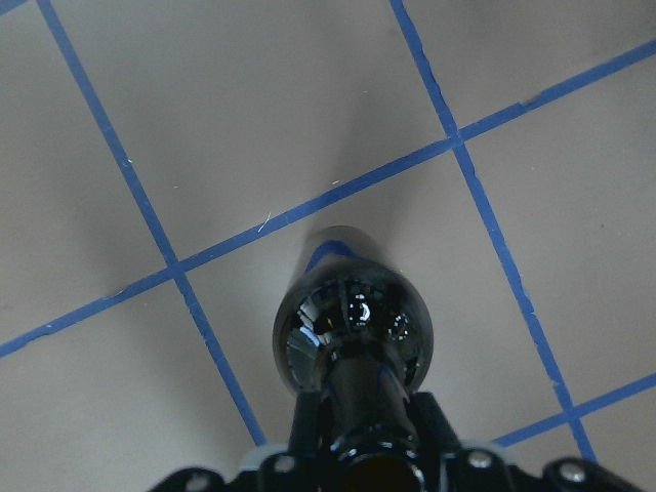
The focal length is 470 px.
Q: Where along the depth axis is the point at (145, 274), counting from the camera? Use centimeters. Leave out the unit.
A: 38.1
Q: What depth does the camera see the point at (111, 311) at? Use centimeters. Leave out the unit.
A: 38.5
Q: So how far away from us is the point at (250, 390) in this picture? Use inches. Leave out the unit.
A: 15.3
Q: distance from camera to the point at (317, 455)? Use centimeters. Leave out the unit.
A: 11.6
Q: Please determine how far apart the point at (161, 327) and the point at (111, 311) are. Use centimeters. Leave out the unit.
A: 4.3
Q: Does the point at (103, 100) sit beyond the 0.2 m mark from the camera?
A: Yes
